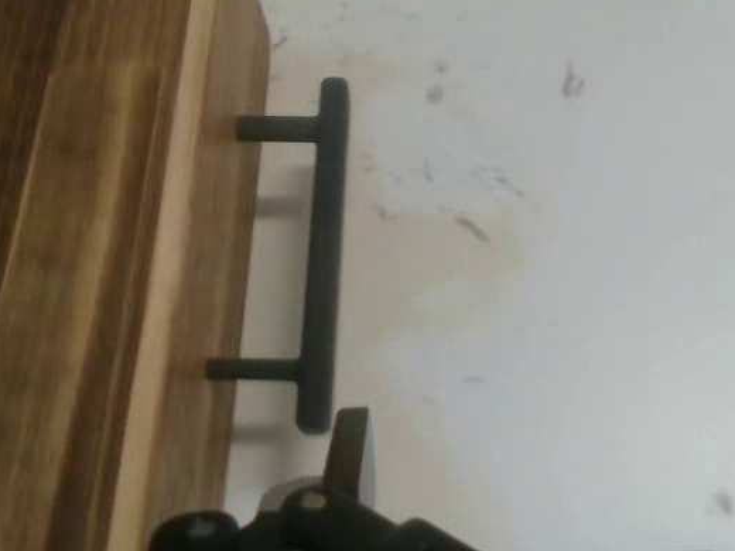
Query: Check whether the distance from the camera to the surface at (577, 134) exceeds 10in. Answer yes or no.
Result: yes
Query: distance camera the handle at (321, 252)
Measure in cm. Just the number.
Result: 41.7
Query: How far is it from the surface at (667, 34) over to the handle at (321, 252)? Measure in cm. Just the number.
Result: 25.5
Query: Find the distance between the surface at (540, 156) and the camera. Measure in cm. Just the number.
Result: 48.1
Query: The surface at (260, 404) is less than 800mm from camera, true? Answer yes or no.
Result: yes
